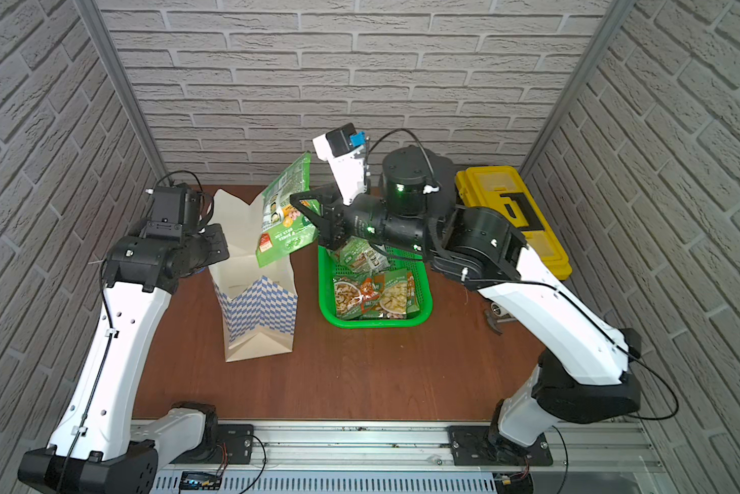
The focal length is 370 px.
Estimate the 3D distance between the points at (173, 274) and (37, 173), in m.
0.453
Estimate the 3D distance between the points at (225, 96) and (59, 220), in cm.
51.2
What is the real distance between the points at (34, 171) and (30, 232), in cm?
11.3
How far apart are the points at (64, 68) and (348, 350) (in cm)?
88.1
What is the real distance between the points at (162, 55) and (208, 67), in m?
0.115
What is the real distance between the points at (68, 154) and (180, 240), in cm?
47.8
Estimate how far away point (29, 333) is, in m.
0.686
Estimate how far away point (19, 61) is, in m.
0.652
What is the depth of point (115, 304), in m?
0.424
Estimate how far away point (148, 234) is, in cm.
50.1
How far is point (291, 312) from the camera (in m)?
0.693
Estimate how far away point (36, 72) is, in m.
0.690
